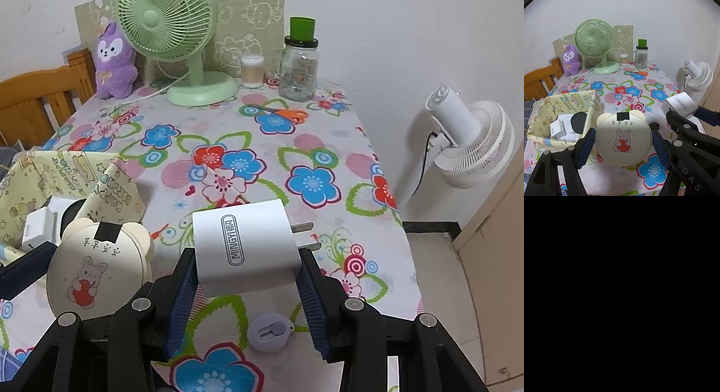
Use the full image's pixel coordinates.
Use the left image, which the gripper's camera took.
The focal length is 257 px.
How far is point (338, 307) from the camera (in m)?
0.075
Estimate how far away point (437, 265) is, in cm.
99.2
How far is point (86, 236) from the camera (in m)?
0.138
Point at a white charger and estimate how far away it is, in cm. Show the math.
Location: (245, 247)
Endpoints: (195, 256), (295, 241)
Size in the image = √((295 - 195)² + (256 - 241)²) = 101 px
Physical size ≈ 4.5 cm
Depth = focal length × physical size / size in the image = 257 × 4.5 / 101 = 11.5 cm
